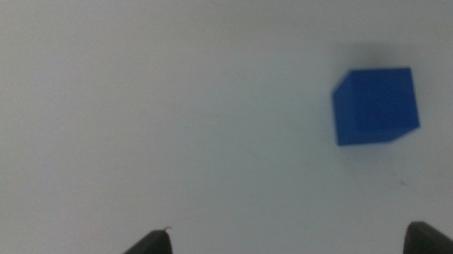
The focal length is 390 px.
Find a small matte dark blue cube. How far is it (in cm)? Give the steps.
Position in the image: (374, 95)
Edges: (333, 109), (415, 101)
Size in pixels = sqrt((415 - 333)**2 + (109 - 101)**2) = 82 px
Actual size ~ 6.9 cm
Depth = focal length * actual size / size in pixels = 390 * 6.9 / 82 = 32.8 cm
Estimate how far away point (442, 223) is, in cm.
34.3
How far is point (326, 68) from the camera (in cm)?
36.5
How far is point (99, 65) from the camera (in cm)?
33.5
